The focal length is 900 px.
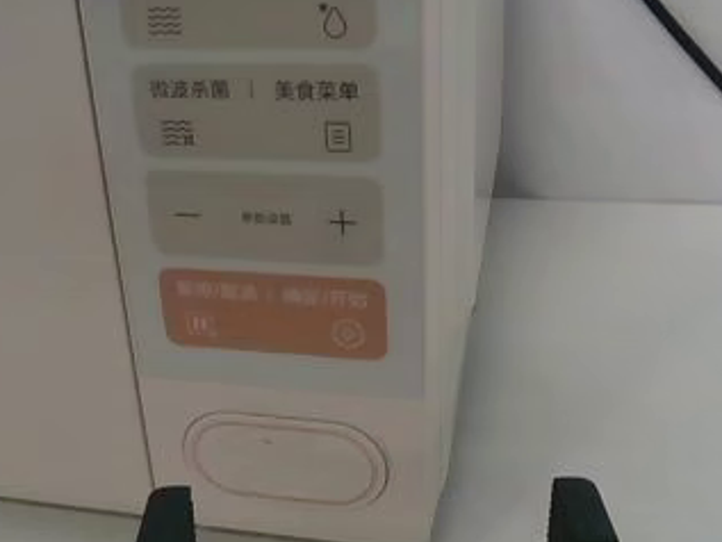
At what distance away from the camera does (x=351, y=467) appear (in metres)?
0.247

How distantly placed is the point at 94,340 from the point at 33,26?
0.283ft

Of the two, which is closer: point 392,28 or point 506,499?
point 392,28

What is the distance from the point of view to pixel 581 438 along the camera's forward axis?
0.325 m

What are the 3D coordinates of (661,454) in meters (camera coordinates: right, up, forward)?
(0.103, -0.062, 0.315)

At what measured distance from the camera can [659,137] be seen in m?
0.494

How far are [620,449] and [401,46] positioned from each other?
0.611 ft

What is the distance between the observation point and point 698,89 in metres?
0.477

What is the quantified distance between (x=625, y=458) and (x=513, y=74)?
0.826 ft

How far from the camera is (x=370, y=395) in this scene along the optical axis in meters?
0.235

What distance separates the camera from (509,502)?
29.7cm

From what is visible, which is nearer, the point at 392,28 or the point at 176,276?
the point at 392,28

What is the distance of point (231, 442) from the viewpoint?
0.251 metres

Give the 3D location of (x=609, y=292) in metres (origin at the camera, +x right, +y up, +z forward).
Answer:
(0.113, -0.009, 0.415)

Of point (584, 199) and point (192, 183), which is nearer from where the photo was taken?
point (192, 183)

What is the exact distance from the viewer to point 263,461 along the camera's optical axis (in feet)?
0.826

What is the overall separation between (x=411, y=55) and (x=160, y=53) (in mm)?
58

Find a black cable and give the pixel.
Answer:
(675, 37)
